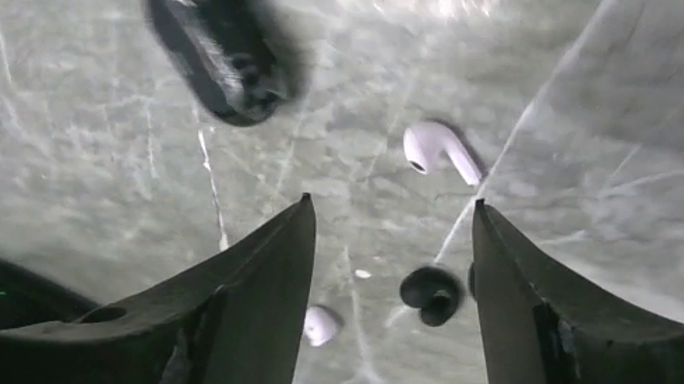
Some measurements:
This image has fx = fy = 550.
Q1. Width of the black earbud at <430, 289> greater than 0.5 in? Reply YES or NO.
A1. YES

Q2. what is distance of the white earbud at <426, 137> to the camera
Measure in inches.
A2. Around 7.9 in.

Q3. How long would a straight line from the black earbud at <430, 289> to the white earbud at <426, 137> be (inches)?
A3. Just about 2.8 in.

